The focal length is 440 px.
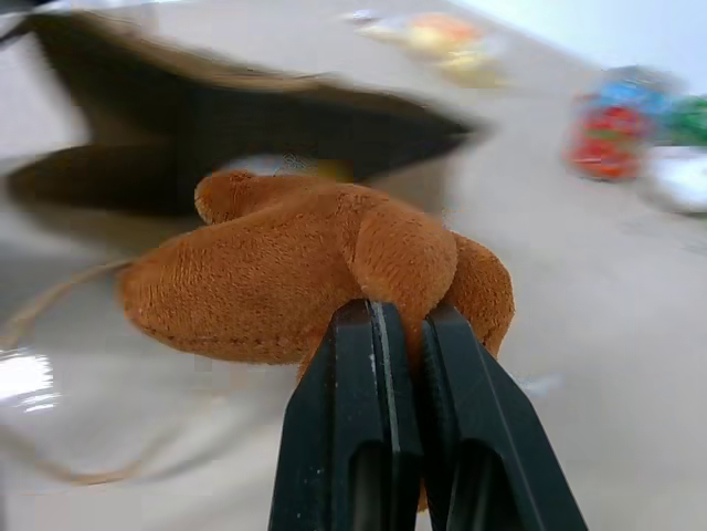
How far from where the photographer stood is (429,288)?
0.279 ft

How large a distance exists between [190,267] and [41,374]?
0.172 meters

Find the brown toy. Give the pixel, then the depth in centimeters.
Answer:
(298, 283), 10.9 centimeters

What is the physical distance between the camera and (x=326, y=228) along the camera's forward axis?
11.1 cm

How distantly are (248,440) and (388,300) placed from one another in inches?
6.28

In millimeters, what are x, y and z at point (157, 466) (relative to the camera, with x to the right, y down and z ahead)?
(-88, 93, 200)

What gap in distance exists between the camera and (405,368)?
2.68 inches

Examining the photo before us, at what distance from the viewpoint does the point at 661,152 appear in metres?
0.380

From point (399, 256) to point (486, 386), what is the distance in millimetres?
34

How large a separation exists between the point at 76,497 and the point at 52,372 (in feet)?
0.232

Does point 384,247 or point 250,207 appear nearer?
point 384,247

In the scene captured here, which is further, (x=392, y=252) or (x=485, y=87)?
(x=485, y=87)

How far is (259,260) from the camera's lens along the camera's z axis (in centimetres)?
11.3

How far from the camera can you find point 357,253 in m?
0.100

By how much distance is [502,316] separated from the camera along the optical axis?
104 millimetres

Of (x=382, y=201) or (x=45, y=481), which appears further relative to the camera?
(x=45, y=481)

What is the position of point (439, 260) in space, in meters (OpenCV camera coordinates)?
(0.019, -0.001, 0.091)

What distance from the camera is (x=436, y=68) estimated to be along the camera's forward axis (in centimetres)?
55.1
